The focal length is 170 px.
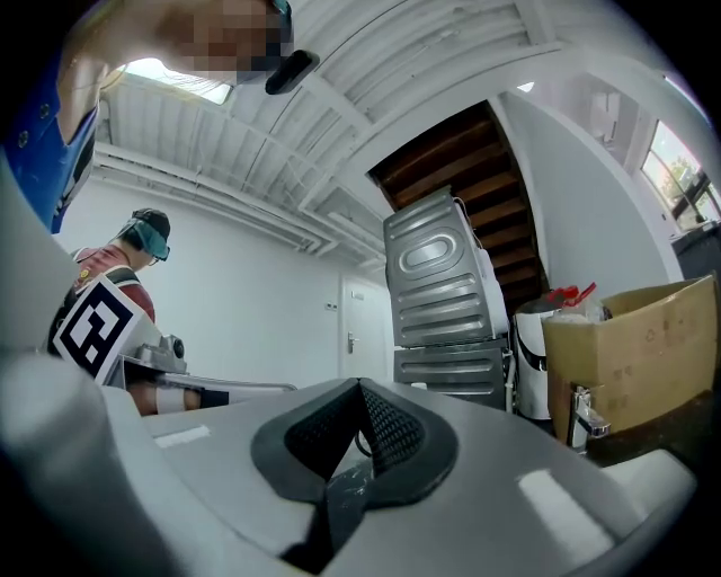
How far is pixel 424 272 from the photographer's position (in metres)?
0.832

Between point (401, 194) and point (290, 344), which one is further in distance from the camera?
point (290, 344)

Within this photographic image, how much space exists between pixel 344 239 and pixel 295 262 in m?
0.741

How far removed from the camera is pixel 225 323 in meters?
1.450

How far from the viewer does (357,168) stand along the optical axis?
52.65 inches

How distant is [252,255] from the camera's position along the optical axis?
1812mm

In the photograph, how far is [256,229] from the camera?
189.7 centimetres

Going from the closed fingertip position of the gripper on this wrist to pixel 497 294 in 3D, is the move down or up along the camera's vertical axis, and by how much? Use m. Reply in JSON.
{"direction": "up", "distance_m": 0.043}

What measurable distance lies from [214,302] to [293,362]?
1089 millimetres

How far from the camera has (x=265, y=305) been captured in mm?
1797

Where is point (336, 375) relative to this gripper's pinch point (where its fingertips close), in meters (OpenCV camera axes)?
(-0.333, 1.097, 2.095)

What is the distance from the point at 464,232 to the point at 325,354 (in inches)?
81.99

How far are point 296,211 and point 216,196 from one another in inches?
36.79

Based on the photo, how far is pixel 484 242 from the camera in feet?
5.114

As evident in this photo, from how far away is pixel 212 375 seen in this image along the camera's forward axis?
1226 millimetres

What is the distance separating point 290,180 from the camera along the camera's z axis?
1.629m

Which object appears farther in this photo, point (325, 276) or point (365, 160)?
point (325, 276)

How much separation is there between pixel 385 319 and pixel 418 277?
250.6 cm

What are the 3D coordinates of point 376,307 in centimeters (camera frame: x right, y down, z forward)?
(29.8, 27.8, 318.4)

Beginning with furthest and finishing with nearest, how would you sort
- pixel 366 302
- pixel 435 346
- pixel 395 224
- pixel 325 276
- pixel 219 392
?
pixel 366 302 → pixel 325 276 → pixel 395 224 → pixel 435 346 → pixel 219 392

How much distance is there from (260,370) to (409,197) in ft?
7.730

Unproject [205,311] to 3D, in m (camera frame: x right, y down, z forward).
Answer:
(-1.525, 0.188, 1.330)

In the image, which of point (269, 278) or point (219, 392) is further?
point (269, 278)

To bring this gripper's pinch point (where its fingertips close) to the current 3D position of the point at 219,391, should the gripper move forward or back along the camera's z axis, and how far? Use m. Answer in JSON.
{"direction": "back", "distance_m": 0.025}

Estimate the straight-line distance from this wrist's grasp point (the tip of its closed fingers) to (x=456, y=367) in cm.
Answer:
71.0

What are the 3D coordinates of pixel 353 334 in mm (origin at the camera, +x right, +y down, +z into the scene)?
(-122, 653, 2617)

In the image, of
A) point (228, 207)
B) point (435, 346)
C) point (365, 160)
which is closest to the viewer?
point (435, 346)
